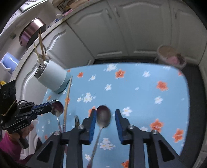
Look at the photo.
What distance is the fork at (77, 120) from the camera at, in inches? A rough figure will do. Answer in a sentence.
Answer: The range from the camera to the fork at (77, 120) is 8in.
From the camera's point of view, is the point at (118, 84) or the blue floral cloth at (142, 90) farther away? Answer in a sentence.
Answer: In this photo, of the blue floral cloth at (142, 90) and the point at (118, 84), the more distant one is the point at (118, 84).
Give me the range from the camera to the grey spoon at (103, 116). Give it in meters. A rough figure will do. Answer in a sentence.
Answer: Looking through the camera, the grey spoon at (103, 116) is about 0.17m away.
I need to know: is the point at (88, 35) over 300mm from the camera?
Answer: yes
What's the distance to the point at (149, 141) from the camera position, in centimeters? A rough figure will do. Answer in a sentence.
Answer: The point at (149, 141) lies at roughly 6cm from the camera.
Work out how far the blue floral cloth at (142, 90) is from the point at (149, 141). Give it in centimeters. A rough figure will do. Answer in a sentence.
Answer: The straight-line distance between the blue floral cloth at (142, 90) and the point at (149, 141) is 13cm.
